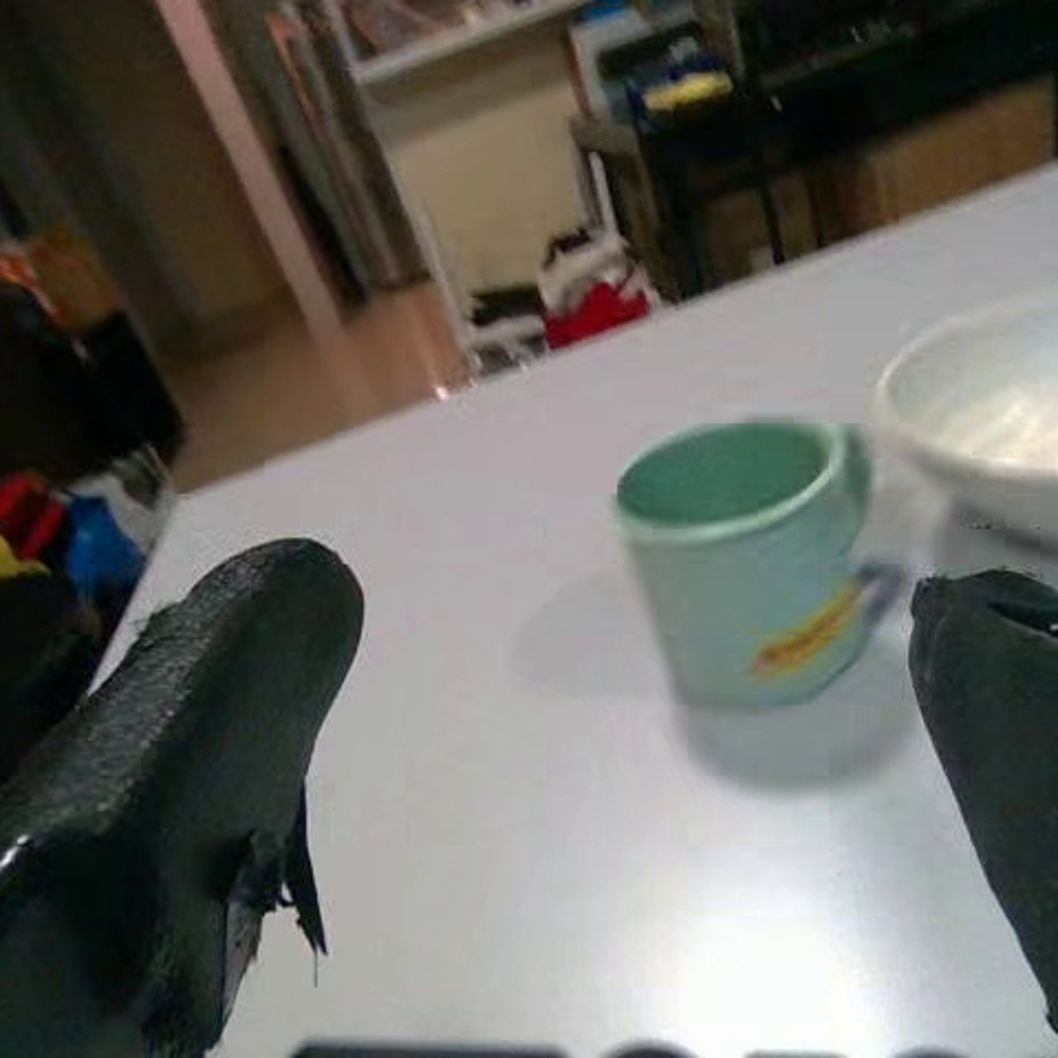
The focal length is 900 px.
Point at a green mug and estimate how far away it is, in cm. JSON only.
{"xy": [757, 554], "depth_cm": 29.4}
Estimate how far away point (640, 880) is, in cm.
29.0
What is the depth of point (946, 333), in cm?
38.9
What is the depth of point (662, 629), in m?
0.341
